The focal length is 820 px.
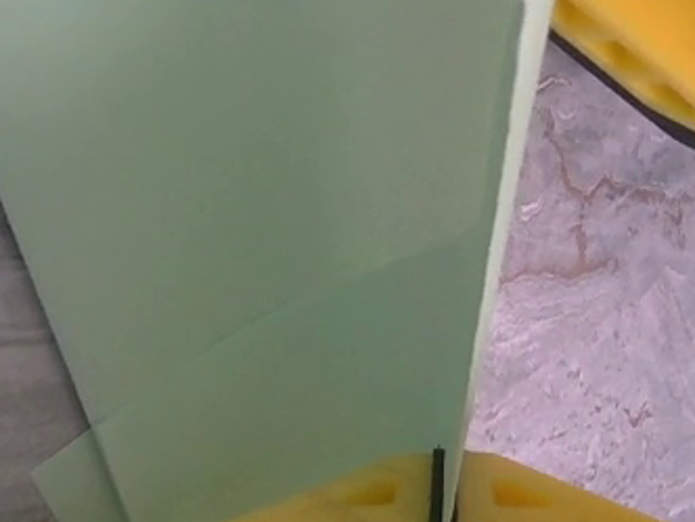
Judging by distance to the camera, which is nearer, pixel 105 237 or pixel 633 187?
pixel 105 237

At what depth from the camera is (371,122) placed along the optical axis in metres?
0.089

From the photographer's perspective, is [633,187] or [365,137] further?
[633,187]

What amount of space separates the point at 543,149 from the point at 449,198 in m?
0.061

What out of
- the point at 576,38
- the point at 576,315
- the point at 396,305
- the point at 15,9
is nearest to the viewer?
the point at 15,9

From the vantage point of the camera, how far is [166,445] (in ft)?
0.296

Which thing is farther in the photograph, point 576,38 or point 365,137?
point 576,38

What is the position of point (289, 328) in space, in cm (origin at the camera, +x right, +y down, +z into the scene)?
(-0.6, 0.7, 9.3)

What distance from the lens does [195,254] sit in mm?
87

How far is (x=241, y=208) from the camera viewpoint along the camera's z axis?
0.087 metres

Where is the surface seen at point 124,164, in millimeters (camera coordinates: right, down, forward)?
(-21, -9, 80)

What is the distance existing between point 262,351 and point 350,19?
0.037 meters

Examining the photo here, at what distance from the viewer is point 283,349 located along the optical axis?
0.306 feet

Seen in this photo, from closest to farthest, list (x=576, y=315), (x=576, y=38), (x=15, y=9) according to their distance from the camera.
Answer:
(x=15, y=9) → (x=576, y=38) → (x=576, y=315)

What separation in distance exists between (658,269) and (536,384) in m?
0.058

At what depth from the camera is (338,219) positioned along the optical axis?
92mm

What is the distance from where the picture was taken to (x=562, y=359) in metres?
0.158

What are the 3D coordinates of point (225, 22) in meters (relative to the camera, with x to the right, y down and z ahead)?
(-0.012, -0.024, 0.081)

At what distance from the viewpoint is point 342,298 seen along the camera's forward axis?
0.094 meters

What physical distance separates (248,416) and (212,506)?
0.035ft

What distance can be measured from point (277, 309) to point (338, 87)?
0.025 m

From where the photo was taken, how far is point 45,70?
74 millimetres

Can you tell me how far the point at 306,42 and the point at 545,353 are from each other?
0.089m
